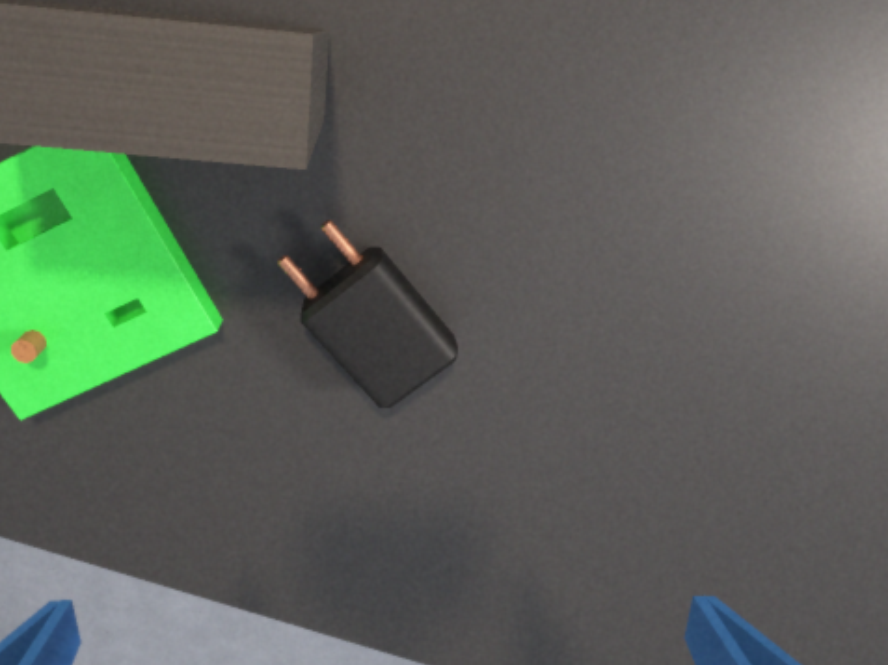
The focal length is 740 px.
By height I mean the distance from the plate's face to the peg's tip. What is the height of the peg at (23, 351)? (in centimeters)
0.9

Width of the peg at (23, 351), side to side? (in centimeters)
0.8

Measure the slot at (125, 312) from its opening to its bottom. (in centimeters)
0.8

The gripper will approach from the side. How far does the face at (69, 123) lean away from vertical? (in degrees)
90

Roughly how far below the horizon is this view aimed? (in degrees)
66

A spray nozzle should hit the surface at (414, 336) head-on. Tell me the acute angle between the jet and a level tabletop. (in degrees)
89

